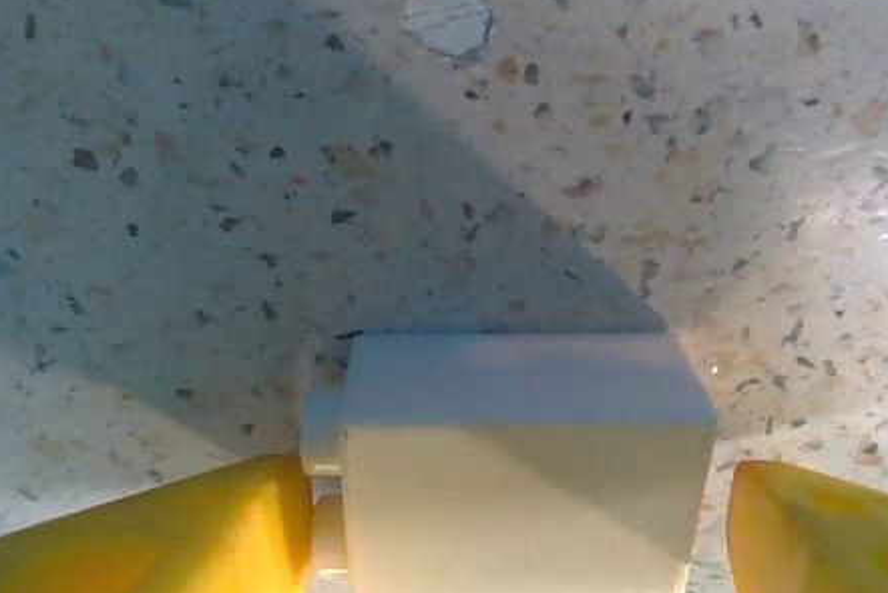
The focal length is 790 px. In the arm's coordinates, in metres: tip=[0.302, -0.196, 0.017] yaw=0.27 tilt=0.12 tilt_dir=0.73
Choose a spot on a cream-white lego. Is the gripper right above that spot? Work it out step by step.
Cream-white lego: at (519, 483)
Where the gripper would land: (518, 501)
Error right in the picture ≈ 0.000 m
Error up in the picture ≈ 0.009 m
Picture right, in the arm's axes = (cos(yaw), sin(yaw)) = (cos(0.27), sin(0.27)) = (0.964, 0.267)
Picture up, in the arm's axes = (-sin(yaw), cos(yaw)) = (-0.267, 0.964)
Move = error right × picture right + error up × picture up = 0.000 × (0.964, 0.267) + 0.009 × (-0.267, 0.964) = (-0.002, 0.009) m
Goal = tip + move = (0.302, -0.196) + (-0.002, 0.009) = (0.300, -0.187) m
Length of the move = √((-0.002)² + 0.009²) = 0.009 m
Lined up (within 0.02 m)? 0.009 < 0.02, so yes
